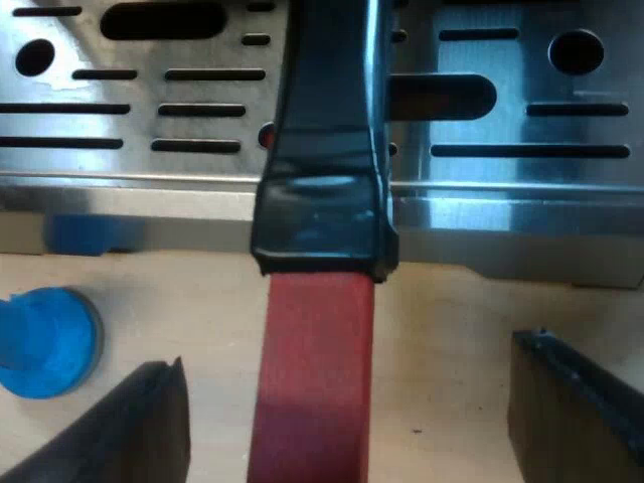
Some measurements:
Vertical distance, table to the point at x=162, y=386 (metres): 0.163
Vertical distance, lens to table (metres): 0.264
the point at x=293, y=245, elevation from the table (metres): 0.160
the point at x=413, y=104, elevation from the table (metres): 0.052
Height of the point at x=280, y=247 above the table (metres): 0.160
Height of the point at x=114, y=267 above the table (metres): 0.000
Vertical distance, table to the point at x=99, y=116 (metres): 0.057
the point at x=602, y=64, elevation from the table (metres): 0.057
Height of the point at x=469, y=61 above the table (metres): 0.057
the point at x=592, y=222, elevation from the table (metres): 0.055
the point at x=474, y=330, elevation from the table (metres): 0.000
